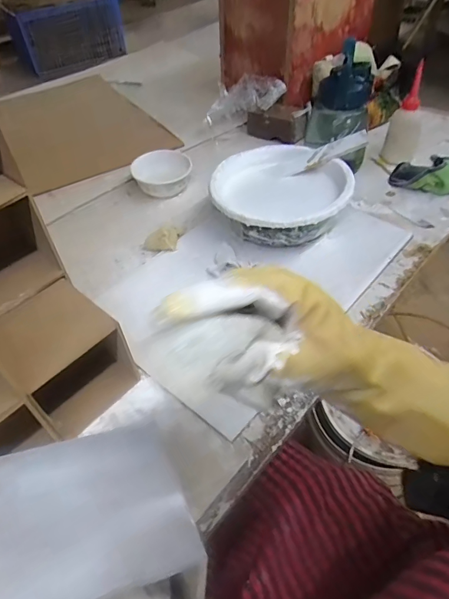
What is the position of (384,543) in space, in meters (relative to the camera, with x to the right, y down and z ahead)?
(0.168, 0.255, 0.437)

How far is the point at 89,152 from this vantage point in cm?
88.2

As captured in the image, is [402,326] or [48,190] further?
[402,326]

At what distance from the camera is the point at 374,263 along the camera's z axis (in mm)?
620

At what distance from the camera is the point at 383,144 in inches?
33.31

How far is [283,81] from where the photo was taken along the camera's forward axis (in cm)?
92.0

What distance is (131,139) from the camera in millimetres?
957

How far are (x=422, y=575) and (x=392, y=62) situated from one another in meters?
0.941

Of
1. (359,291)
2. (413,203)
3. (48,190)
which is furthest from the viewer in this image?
(48,190)

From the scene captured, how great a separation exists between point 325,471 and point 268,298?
356mm

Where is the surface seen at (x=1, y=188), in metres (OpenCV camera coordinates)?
(-0.218, -0.108, 0.408)

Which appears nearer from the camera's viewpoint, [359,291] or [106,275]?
[359,291]

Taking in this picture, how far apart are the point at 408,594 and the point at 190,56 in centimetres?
140.1

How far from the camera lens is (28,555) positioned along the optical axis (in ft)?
0.723

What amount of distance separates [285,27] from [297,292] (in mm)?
840

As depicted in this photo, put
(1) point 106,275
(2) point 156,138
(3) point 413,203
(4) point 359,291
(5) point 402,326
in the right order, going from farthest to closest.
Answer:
(5) point 402,326
(2) point 156,138
(3) point 413,203
(1) point 106,275
(4) point 359,291

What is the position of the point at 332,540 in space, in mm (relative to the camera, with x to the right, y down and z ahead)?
(120, 269, 464)

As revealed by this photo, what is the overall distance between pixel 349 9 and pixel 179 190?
556mm

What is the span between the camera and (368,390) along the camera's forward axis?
0.294 metres

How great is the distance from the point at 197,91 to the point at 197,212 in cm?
55.6

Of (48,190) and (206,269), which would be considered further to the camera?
(48,190)

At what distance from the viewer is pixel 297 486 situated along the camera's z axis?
0.507m

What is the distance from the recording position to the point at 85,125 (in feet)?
3.135
